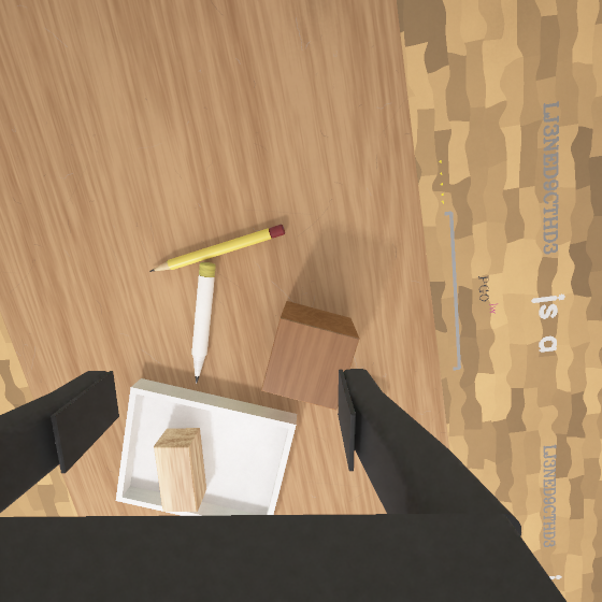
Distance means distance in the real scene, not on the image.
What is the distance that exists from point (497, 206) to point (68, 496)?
1.457 feet

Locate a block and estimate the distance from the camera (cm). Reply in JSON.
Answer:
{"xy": [310, 355], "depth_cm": 22.1}

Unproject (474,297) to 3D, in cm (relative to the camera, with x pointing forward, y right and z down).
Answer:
(26.2, 13.5, -0.3)

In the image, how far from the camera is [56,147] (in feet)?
0.822

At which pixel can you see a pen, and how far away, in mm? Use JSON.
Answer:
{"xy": [221, 248], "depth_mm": 253}

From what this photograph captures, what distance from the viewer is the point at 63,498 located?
1.033 ft

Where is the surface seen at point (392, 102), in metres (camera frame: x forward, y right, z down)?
(0.236, 0.064, -0.139)

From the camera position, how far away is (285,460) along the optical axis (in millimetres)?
279

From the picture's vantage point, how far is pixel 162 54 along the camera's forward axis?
23.5 centimetres

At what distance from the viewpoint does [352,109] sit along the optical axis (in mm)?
238

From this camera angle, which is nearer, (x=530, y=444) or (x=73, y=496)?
(x=530, y=444)

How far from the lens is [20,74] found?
0.241m

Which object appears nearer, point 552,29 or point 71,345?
point 552,29

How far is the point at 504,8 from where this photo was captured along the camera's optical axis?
222mm

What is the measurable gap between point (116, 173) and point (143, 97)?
57 millimetres

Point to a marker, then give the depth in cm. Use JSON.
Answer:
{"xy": [202, 315], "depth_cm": 26.1}

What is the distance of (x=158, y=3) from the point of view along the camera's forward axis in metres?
0.229

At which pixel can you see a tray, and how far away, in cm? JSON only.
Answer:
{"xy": [225, 448], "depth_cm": 29.4}

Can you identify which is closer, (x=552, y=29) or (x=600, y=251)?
(x=552, y=29)

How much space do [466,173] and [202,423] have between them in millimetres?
287

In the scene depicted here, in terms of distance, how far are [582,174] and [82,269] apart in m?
0.382
